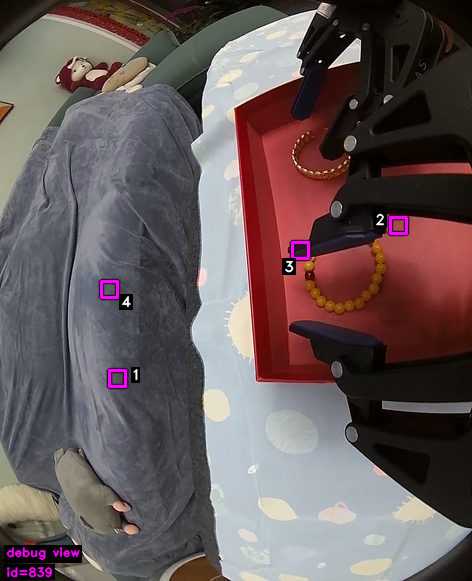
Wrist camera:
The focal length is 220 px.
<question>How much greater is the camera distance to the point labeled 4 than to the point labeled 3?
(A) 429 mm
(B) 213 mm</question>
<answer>A</answer>
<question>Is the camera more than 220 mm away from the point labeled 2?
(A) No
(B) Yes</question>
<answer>A</answer>
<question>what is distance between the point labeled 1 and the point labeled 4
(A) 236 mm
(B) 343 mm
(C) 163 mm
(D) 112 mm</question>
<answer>A</answer>
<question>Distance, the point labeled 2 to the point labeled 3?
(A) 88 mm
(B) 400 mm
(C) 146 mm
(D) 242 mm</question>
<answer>A</answer>
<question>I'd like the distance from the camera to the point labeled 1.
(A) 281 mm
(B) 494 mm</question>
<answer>B</answer>
